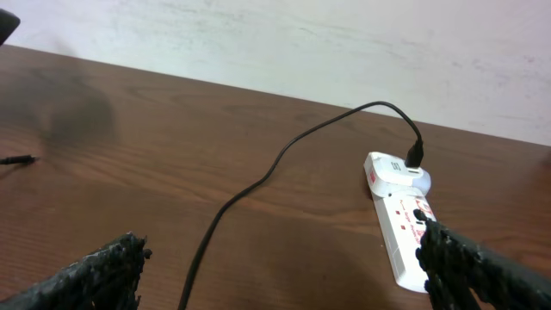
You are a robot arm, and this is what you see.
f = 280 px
Input: Lateral offset, tool tip to the white adapter at pixel (399, 183) (centimeters)? Return JSON. Count right as positive.
Output: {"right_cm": 14.6}
Input: How much more must the gripper move forward for its fingers to be level with the white adapter at pixel (399, 183) (centimeters)? Return JSON.
Output: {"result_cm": 21.1}
